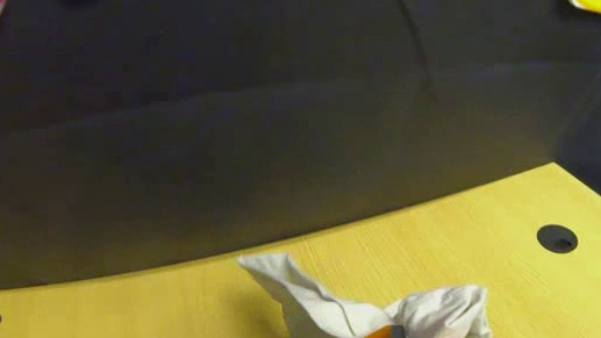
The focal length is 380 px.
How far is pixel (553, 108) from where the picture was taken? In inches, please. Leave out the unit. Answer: 14.0
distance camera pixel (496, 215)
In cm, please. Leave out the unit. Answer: 40.9
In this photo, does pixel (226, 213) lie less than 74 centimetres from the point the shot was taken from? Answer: Yes.
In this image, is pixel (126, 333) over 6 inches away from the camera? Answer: Yes.
